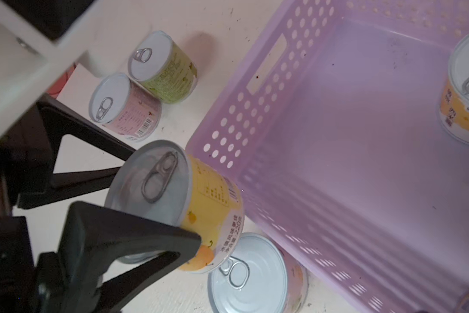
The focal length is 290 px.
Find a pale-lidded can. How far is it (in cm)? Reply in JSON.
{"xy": [166, 187], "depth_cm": 18.2}
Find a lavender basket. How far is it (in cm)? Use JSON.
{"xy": [375, 197], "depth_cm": 28.5}
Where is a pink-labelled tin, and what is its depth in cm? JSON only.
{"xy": [123, 108], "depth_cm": 39.2}
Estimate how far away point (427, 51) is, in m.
0.312
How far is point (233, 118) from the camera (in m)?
0.304
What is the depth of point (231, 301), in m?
0.246
